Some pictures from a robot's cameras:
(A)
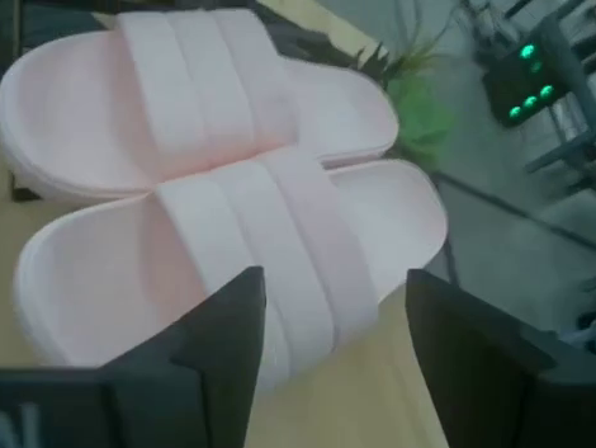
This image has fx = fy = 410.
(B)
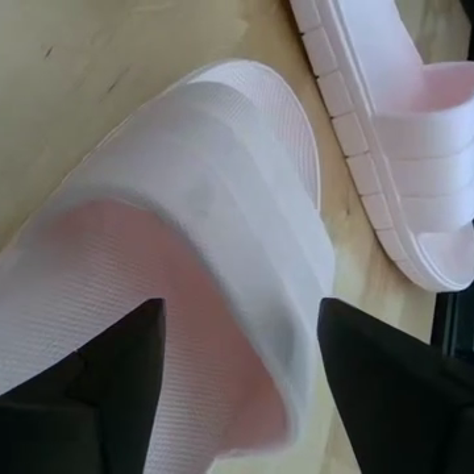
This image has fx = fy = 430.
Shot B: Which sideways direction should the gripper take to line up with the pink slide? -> right
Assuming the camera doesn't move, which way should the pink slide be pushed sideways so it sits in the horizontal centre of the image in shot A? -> right
